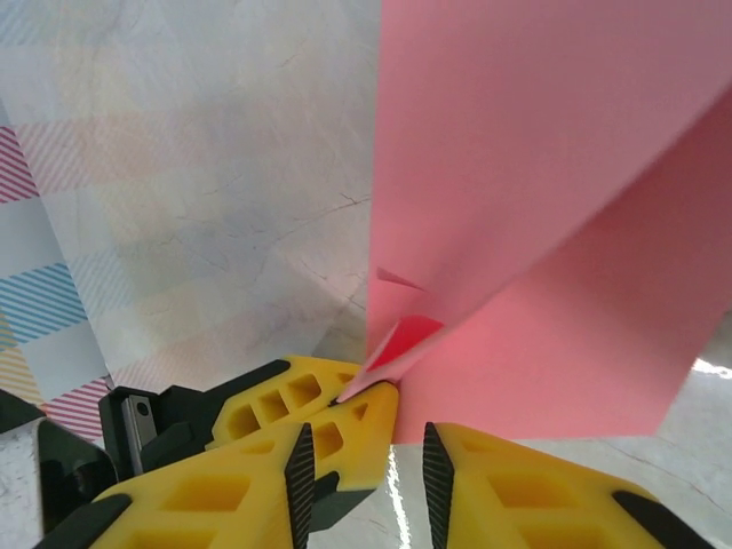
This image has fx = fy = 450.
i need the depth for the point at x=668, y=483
0.110 meters
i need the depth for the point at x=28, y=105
0.424 meters
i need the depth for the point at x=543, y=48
0.096 meters
